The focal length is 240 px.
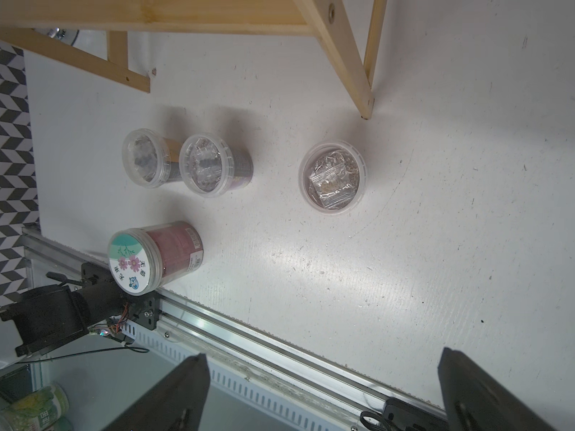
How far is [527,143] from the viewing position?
213 mm

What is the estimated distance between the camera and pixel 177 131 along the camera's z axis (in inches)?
14.97

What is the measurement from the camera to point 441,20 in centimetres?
23.1

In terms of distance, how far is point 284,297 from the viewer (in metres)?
0.341

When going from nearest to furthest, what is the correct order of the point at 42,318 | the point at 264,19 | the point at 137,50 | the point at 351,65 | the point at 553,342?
the point at 264,19
the point at 351,65
the point at 553,342
the point at 42,318
the point at 137,50

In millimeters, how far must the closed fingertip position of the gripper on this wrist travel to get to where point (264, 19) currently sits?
148

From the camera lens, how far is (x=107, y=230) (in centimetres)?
47.0

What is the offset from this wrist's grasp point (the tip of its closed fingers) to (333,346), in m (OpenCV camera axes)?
(0.054, 0.113, 0.227)

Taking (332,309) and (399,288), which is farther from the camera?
(332,309)

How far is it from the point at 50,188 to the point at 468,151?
70.5cm

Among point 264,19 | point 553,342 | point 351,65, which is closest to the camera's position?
point 264,19

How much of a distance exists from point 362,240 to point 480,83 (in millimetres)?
189

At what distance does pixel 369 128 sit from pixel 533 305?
245 millimetres

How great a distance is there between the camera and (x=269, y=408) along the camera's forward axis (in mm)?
369

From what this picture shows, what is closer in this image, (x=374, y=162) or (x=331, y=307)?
(x=374, y=162)

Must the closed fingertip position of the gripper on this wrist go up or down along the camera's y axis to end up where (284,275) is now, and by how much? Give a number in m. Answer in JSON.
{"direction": "down", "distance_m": 0.025}

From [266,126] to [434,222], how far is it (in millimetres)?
230

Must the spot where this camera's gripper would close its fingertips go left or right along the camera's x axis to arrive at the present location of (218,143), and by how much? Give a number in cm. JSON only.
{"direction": "left", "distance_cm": 8.4}

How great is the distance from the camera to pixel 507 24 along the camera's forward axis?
211mm

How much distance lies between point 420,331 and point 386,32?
1.035 ft

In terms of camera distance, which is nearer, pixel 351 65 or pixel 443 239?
pixel 351 65

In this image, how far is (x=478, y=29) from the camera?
22.1cm

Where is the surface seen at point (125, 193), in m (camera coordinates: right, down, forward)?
(-0.273, -0.034, 0.441)

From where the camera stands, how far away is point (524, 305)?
22.6cm

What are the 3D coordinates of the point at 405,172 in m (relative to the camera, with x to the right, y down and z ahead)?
(0.133, -0.045, 0.259)

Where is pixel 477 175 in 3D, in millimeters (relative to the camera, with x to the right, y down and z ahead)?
(195, -39, 232)

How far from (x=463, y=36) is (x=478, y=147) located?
0.101 meters
